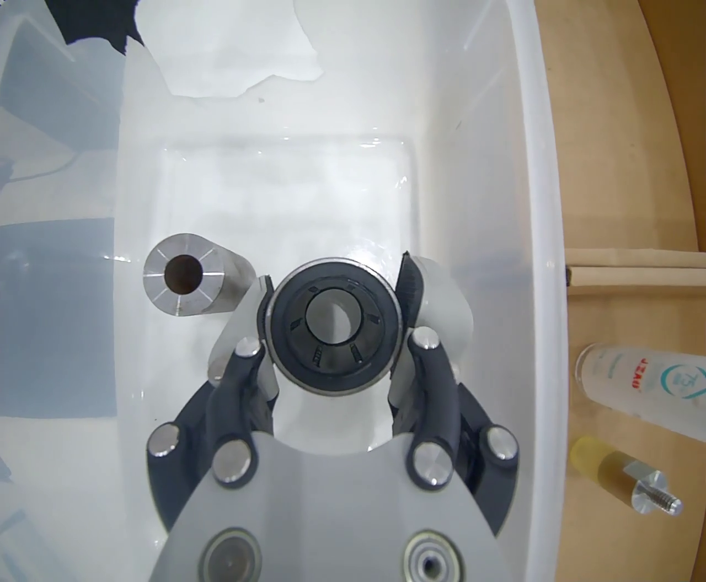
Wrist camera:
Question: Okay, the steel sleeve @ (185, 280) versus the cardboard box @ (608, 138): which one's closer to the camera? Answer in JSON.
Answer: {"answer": "steel sleeve"}

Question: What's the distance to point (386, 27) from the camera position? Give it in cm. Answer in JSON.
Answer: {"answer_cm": 18}

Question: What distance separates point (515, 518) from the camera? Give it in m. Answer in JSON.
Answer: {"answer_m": 0.08}

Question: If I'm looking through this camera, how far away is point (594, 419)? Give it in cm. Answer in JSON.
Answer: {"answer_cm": 16}

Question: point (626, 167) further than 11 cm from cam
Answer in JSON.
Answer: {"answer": true}

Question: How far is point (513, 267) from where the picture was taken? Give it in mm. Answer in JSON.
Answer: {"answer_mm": 81}

